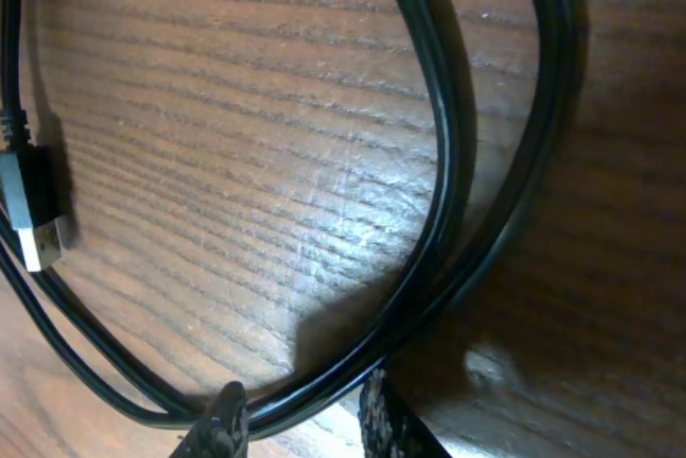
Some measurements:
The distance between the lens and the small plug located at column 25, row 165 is 12cm.
